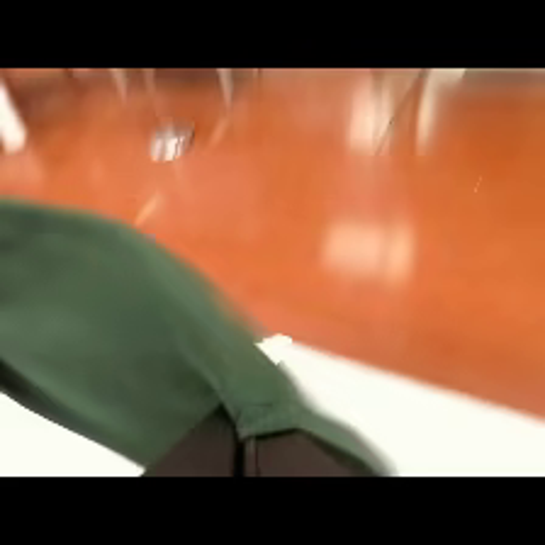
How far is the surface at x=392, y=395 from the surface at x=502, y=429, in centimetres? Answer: Close to 14.1 centimetres.
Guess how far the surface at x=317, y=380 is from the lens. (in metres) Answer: 0.813 metres.
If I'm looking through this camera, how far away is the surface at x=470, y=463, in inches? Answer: Close to 27.5 inches.
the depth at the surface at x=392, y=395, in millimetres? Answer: The depth is 777 millimetres.
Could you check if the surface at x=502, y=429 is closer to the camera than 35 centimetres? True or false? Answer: false
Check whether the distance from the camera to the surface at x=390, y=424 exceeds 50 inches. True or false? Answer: false
